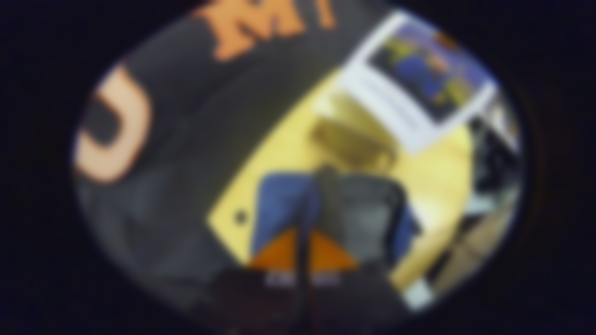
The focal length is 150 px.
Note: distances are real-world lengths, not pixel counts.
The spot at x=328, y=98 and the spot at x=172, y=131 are 42 centimeters apart.
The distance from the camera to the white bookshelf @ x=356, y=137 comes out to 33 centimeters.
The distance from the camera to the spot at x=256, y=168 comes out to 56 centimeters.
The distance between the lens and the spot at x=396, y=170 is 38 centimeters.
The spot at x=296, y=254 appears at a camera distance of 9 centimeters.
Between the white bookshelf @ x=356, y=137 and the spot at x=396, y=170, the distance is 19 centimeters.
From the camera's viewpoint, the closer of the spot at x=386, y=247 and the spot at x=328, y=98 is the spot at x=386, y=247.
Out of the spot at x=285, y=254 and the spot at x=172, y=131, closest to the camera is the spot at x=285, y=254.
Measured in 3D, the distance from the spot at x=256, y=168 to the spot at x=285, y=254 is 50 centimeters.
